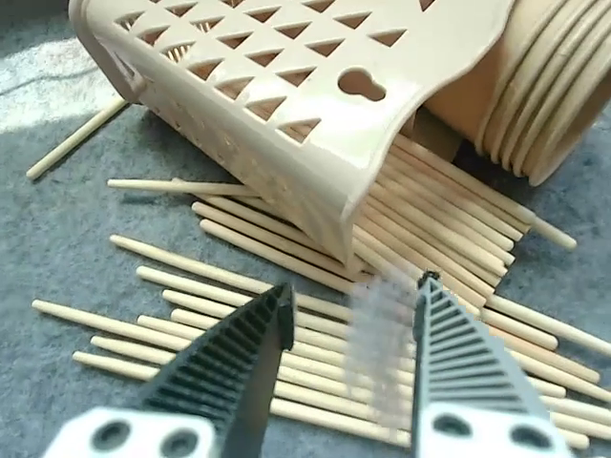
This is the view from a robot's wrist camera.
Input: What is the distance between the camera and pixel (x=197, y=189)?
Output: Maybe 22.6cm.
Input: dist the chopsticks near (x=458, y=215) to pixel (x=434, y=436)?
Output: It's about 13.8cm.
Input: How far is pixel (x=467, y=175) from pixel (x=267, y=84)?
Output: 10.0cm or so.
Input: Of the two, pixel (x=86, y=280) and pixel (x=267, y=84), which is closest to the camera?
Output: Pixel (x=267, y=84) sits closer.
Input: Estimate how far from the lens the chopsticks near (x=458, y=215) is.
Output: The depth is 19.6cm.
Input: If I drew a straight line from pixel (x=164, y=223) to pixel (x=86, y=280), how long would it be?
Output: The distance is about 4.7cm.
Input: Is pixel (x=164, y=223) at less than 40cm from the camera? Answer yes or no.
Output: yes
